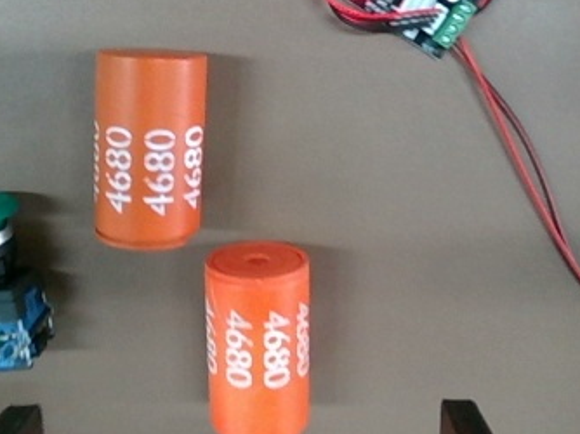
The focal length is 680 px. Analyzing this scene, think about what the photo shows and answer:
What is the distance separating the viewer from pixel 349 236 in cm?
32.0

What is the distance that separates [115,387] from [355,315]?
128mm

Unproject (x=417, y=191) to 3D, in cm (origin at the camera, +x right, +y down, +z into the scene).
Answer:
(5.9, -1.2, 31.1)

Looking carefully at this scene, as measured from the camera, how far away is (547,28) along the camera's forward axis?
286mm

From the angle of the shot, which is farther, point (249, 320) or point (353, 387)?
point (353, 387)

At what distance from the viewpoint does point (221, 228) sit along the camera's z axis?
32.1cm

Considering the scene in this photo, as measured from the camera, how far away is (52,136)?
1.017 feet

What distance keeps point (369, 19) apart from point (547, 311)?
164mm

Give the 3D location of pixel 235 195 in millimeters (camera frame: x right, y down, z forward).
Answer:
(-26, -11, 316)

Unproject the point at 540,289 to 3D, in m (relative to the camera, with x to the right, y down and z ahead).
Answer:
(0.119, 0.034, 0.323)

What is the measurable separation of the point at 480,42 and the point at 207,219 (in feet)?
0.485

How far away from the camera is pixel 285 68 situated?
0.971ft

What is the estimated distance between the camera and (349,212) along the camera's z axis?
31.6 centimetres

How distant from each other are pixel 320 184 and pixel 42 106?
0.436 ft

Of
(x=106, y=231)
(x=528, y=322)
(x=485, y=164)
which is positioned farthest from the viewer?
(x=528, y=322)

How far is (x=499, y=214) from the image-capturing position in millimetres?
313

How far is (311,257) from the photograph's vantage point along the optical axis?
1.062 feet

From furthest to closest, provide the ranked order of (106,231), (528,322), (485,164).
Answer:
(528,322) > (485,164) > (106,231)

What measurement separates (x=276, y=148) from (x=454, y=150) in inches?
3.17

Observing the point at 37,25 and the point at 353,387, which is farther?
the point at 353,387

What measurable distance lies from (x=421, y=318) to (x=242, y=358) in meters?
0.093

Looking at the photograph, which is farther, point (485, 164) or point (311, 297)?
point (311, 297)

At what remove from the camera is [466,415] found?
0.144 metres
